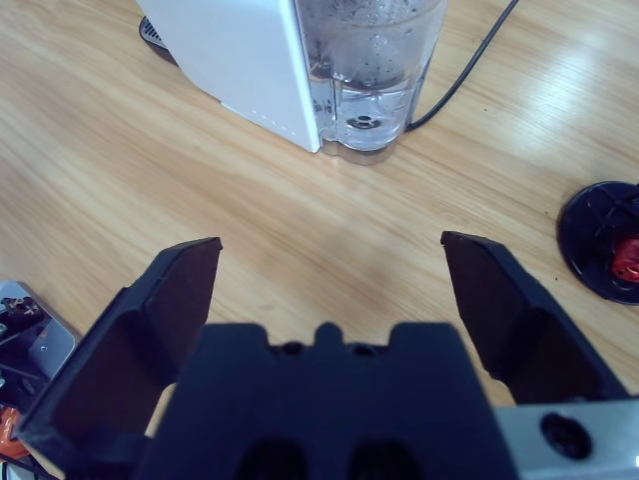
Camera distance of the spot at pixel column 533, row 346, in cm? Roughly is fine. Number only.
8
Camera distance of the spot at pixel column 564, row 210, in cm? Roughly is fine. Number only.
26
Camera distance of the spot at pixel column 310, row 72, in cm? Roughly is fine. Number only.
21
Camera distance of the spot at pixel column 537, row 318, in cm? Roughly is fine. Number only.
7
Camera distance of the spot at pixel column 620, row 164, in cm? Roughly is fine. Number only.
27
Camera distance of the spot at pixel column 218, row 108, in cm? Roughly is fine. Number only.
33
